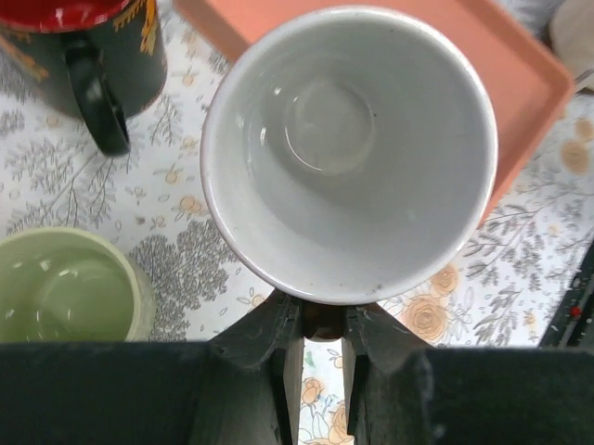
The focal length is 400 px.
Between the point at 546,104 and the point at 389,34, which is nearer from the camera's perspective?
the point at 389,34

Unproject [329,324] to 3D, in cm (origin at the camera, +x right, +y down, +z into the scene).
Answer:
(1.0, 3.1, 12.0)

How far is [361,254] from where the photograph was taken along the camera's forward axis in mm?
109

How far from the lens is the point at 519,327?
356mm

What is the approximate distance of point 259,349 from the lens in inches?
2.91

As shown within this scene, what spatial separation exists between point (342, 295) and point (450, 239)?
3.0cm

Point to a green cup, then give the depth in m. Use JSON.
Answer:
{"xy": [40, 297], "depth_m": 0.282}

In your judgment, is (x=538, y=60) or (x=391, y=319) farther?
(x=538, y=60)

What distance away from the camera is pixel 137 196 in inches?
12.52

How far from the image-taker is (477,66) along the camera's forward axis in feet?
1.29

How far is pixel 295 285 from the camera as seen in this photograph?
0.324ft

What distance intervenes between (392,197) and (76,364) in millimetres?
98

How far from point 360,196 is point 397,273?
3.4 cm

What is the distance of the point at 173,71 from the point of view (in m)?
0.35

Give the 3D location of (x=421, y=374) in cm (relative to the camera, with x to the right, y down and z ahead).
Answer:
(1.1, 1.3, 3.4)

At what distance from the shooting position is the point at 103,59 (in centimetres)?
24.9

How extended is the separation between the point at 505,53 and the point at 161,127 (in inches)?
13.74

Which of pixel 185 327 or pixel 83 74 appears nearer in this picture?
pixel 83 74
